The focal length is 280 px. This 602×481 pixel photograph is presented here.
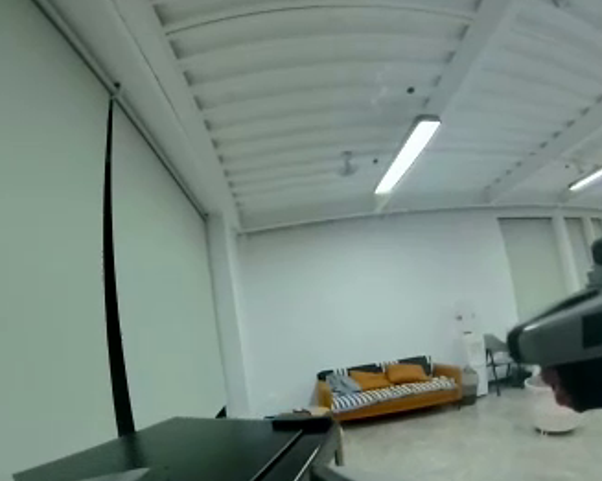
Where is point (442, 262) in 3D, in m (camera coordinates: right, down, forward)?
(2.181, 0.248, 4.272)

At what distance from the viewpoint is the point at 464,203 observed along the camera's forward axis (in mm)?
4488

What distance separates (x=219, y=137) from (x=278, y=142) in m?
0.563

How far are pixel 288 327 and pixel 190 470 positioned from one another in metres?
3.628

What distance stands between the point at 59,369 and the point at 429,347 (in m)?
4.330

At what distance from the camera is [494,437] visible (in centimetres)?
204.9

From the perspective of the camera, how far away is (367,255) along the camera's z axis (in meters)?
4.210

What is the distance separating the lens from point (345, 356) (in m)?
3.682

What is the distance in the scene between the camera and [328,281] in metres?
4.032

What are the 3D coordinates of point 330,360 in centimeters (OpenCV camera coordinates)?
(45.4, 162.1, 364.8)

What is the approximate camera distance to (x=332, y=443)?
363 millimetres

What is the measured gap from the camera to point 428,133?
7.445 feet

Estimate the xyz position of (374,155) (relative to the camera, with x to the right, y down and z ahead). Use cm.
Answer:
(81.8, -95.4, 325.9)

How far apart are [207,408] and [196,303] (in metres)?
0.850

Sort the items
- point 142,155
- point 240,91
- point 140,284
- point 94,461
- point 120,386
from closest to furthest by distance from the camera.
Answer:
point 94,461
point 120,386
point 140,284
point 142,155
point 240,91

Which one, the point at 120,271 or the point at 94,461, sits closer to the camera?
the point at 94,461

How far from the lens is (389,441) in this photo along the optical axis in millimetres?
2356

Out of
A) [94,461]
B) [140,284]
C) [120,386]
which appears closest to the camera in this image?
[94,461]

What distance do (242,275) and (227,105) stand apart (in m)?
2.258

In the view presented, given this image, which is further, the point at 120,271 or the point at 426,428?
the point at 426,428

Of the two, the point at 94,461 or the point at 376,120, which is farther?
the point at 376,120

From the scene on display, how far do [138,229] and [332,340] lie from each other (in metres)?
3.095

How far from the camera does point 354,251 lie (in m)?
4.214
